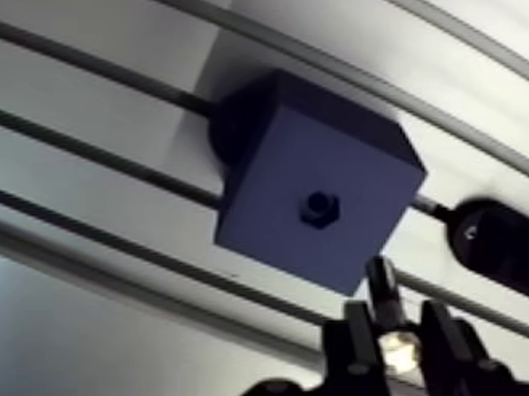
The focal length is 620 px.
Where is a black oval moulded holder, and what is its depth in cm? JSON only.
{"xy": [518, 250], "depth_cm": 35.8}
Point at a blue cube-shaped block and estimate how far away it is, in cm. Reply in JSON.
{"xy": [299, 150], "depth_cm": 26.5}
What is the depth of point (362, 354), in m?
0.145
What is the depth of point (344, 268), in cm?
29.6
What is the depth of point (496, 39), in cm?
30.5
